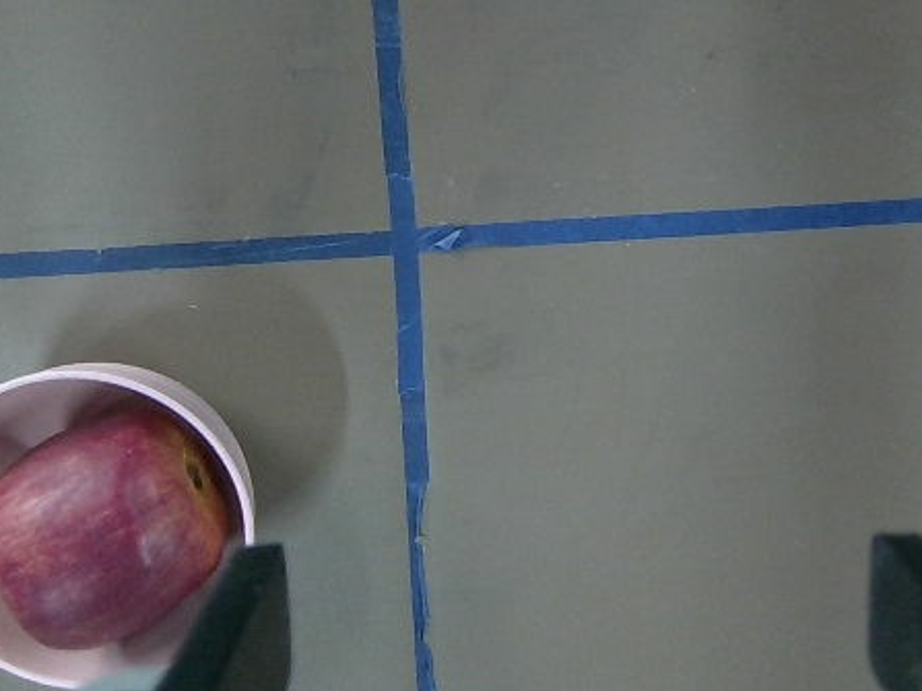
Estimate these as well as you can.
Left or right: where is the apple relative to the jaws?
To grasp the apple, the jaws have to slide left.
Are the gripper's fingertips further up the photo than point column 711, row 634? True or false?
True.
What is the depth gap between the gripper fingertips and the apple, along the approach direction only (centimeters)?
Depth-wise, along the approach, the apple lies in front of the fingers by 14.8 centimetres.
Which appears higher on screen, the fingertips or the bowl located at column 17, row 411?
In the shot, the bowl located at column 17, row 411 appears higher than the fingertips.
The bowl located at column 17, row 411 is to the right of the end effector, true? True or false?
false
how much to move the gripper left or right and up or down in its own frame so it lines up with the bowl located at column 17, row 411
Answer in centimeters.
Aligning the claw with the bowl located at column 17, row 411 in the gripper's own frame takes 19.4 centimetres to the left and 3.5 centimetres down.
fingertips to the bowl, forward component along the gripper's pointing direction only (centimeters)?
The forward offset of the bowl from the gripper's fingertips along the gripper's axis is 19.1 centimetres.
